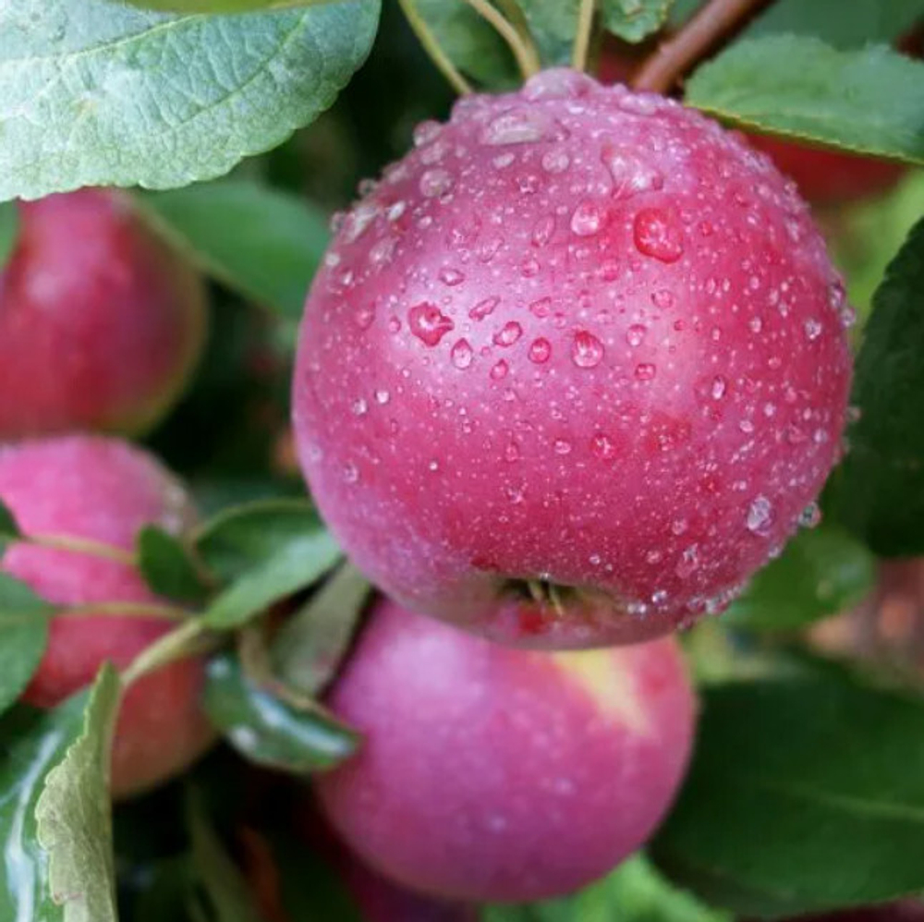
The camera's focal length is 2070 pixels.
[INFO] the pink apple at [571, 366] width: 7.4cm
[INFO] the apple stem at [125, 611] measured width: 0.3cm
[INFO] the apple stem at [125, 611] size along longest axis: 2.3cm
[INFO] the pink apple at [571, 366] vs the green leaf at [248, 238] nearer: the pink apple
